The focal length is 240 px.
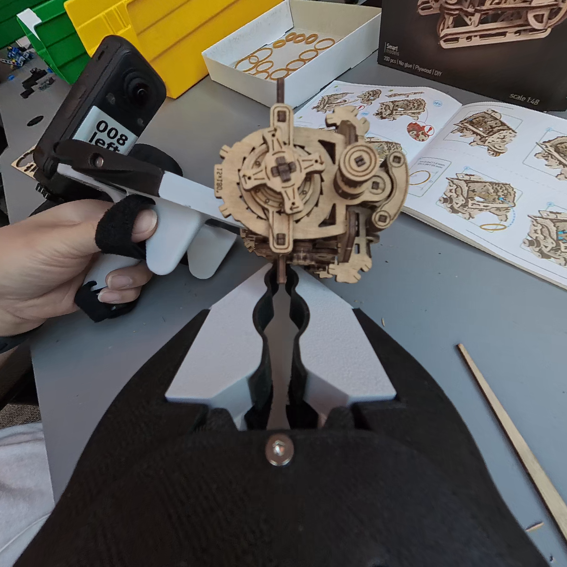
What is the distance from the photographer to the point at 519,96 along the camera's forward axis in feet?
0.68

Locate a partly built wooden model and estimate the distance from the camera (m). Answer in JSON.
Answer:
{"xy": [309, 196], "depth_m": 0.086}

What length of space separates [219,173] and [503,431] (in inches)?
7.06

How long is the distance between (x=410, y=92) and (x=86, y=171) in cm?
28.8

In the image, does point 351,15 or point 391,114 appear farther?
point 351,15

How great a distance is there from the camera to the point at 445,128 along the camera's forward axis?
21.5cm

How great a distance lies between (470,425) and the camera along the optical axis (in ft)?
0.40

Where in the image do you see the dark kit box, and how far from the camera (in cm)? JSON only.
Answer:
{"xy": [429, 46], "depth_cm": 23.7}

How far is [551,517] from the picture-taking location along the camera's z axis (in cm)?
10.3

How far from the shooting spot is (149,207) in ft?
0.48

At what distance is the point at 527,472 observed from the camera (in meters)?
0.11

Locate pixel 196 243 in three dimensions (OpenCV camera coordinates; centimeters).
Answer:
(-6.9, -3.2, 18.8)

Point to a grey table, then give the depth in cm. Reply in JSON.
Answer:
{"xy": [445, 306], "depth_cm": 15.1}

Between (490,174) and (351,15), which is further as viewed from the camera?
(351,15)

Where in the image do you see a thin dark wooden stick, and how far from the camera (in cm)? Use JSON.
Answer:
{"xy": [280, 270], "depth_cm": 10.8}

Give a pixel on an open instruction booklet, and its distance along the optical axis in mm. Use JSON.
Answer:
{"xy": [460, 172], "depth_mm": 185}

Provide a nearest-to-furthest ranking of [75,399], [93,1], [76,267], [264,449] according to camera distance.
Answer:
[264,449]
[76,267]
[75,399]
[93,1]

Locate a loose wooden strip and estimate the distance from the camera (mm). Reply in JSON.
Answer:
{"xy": [515, 435], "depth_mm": 116}

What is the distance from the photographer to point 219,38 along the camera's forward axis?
1.194 feet

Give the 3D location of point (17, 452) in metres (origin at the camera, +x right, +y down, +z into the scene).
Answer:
(-0.224, 0.142, 0.200)

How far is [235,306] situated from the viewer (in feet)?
0.32

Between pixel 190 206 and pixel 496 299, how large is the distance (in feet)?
0.63

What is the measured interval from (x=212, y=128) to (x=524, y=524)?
16.39 inches
